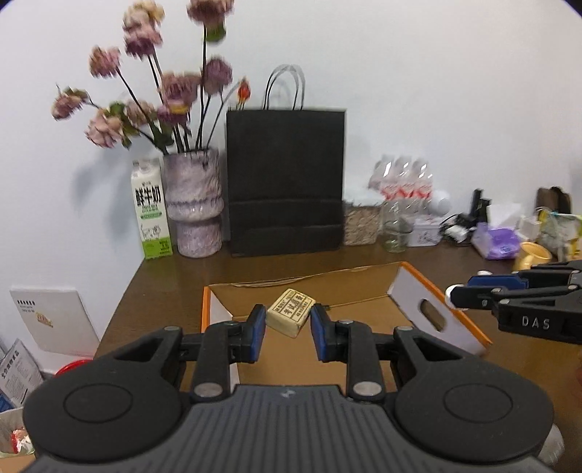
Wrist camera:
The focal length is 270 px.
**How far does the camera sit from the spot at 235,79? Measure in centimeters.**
55.4cm

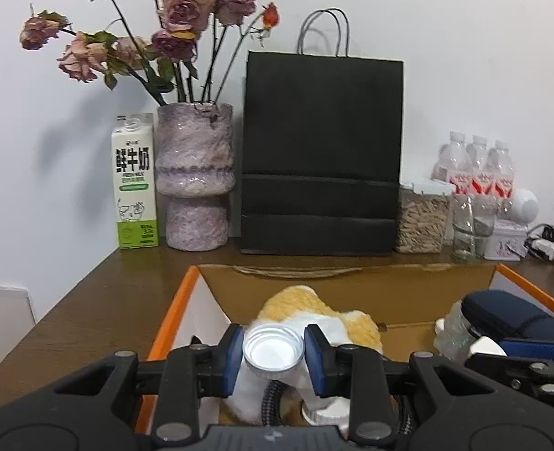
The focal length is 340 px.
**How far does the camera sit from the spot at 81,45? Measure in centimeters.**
35.9cm

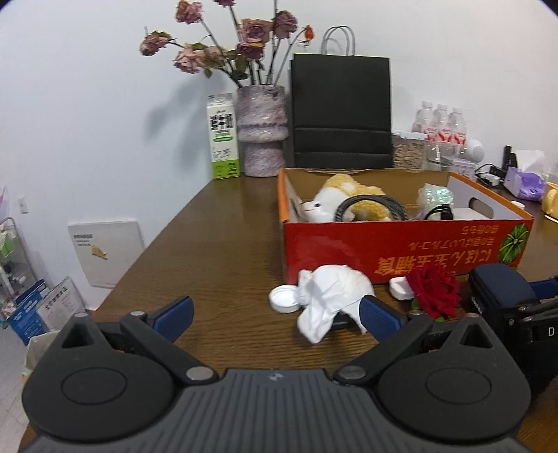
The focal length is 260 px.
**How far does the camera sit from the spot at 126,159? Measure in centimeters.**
77.2cm

